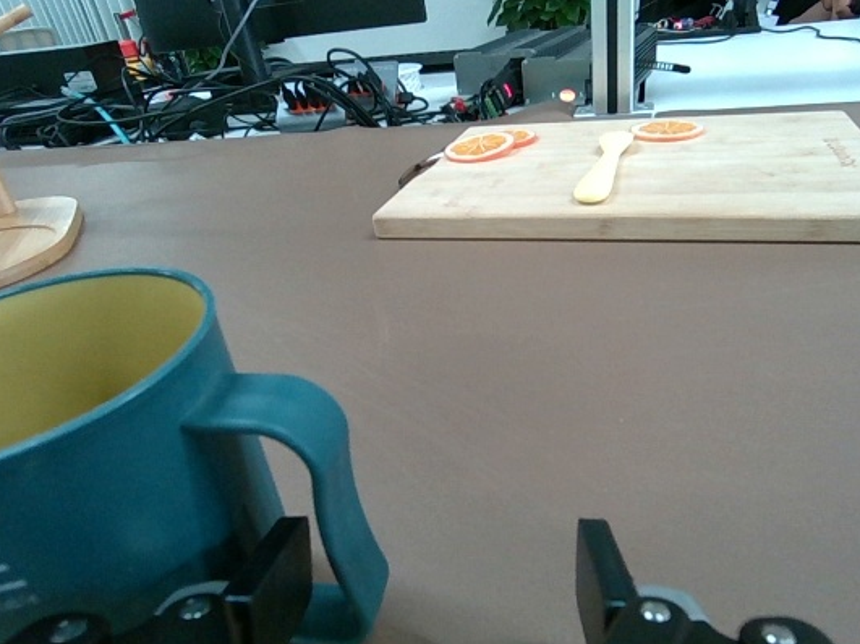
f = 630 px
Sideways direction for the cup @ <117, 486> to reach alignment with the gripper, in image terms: right.
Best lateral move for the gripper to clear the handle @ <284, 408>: right.
